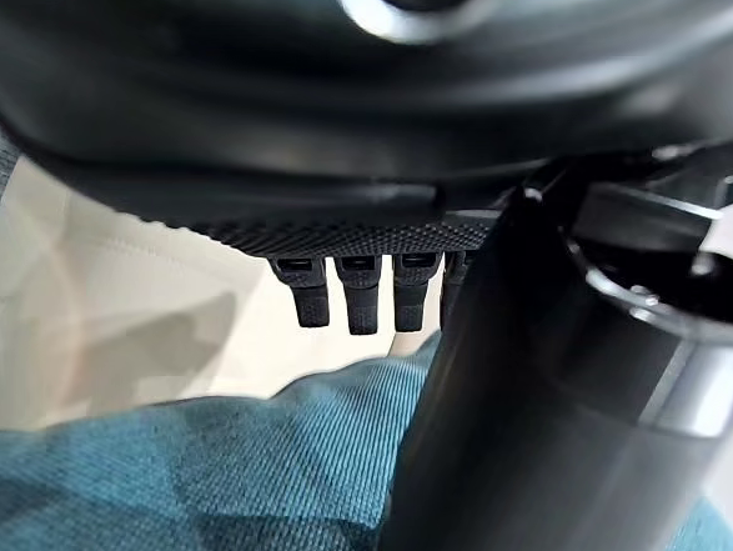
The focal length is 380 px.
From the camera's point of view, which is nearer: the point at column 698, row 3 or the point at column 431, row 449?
the point at column 698, row 3
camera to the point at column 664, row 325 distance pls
~4.9 cm
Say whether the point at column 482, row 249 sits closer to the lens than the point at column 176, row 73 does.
no
